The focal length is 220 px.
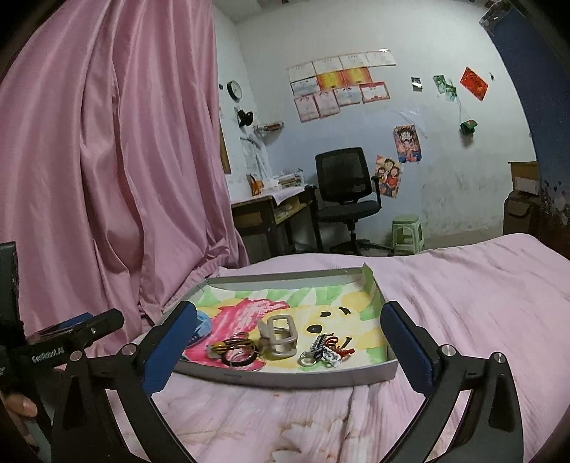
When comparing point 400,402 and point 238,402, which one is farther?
point 238,402

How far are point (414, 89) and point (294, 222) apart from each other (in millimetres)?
1909

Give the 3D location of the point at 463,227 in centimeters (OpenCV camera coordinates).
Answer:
(181.7, -12.8, 171.1)

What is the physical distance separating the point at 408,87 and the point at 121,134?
7.644 feet

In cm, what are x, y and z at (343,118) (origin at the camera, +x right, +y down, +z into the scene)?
(55.3, -118.2, 183.3)

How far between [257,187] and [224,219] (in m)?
0.73

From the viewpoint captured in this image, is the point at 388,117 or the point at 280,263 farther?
the point at 388,117

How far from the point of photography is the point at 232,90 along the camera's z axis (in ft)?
4.99

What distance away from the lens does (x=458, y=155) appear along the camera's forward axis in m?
1.55

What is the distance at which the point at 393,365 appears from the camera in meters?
0.18

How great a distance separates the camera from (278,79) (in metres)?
1.89

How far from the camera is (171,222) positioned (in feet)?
2.71

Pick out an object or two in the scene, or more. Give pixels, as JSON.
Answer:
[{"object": "red knotted cord", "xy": [340, 347]}]

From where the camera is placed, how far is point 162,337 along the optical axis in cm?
7.4

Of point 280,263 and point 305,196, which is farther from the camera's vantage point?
point 305,196

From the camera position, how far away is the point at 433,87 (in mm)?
1419

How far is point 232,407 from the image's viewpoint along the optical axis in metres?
0.17

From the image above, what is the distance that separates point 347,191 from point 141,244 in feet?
5.40
